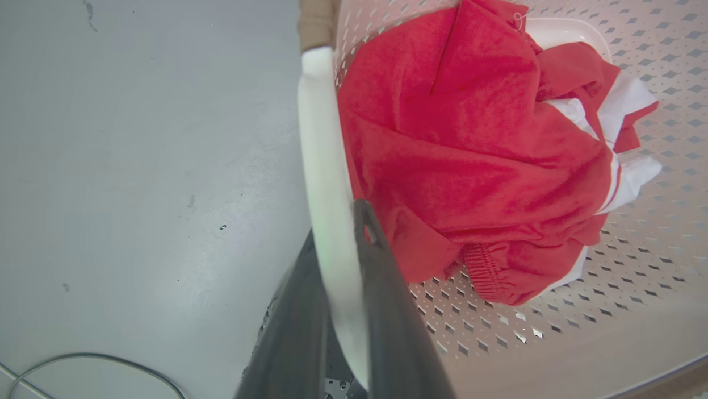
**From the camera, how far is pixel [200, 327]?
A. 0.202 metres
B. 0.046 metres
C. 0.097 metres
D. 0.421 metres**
D

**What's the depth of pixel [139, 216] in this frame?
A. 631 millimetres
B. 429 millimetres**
B

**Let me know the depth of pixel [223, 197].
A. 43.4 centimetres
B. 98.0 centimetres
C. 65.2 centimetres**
A

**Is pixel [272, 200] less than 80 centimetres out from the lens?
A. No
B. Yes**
B

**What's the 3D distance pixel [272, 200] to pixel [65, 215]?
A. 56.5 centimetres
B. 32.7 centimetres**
B

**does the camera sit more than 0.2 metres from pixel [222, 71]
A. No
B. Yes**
B

